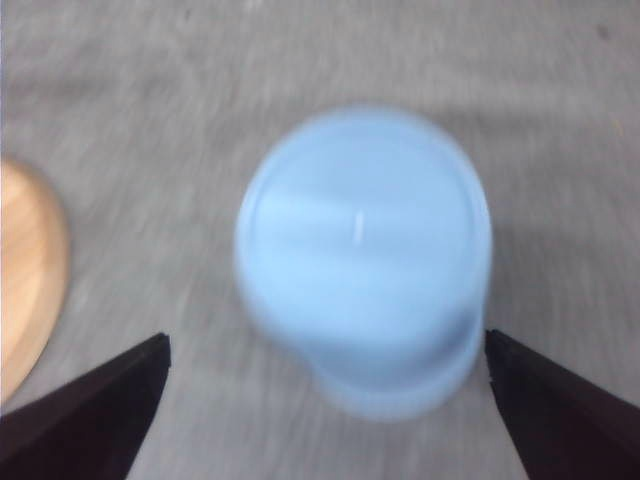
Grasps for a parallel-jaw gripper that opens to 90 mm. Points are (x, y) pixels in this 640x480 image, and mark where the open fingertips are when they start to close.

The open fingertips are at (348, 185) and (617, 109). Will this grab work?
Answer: No

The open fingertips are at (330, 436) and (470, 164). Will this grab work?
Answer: Yes

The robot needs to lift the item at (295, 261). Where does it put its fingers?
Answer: [[237, 303], [513, 235]]

